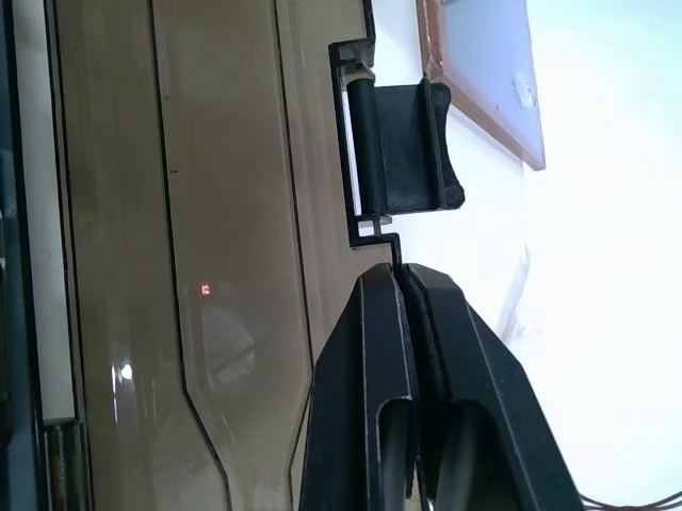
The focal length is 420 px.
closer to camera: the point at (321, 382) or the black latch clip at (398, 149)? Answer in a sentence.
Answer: Between the point at (321, 382) and the black latch clip at (398, 149), the one closer to the camera is the point at (321, 382).
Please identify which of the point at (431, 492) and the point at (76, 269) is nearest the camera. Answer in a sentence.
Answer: Of the point at (431, 492) and the point at (76, 269), the lower depth value goes to the point at (431, 492).
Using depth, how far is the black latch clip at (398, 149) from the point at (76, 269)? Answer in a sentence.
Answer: The vector from the black latch clip at (398, 149) to the point at (76, 269) has a length of 0.087 m.
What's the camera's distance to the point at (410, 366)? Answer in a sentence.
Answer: Looking through the camera, the point at (410, 366) is about 0.064 m away.
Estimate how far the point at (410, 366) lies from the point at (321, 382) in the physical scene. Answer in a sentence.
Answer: As the crow flies, the point at (321, 382) to the point at (410, 366) is 0.014 m.
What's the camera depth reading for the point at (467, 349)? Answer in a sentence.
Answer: The range from the camera to the point at (467, 349) is 0.064 m.
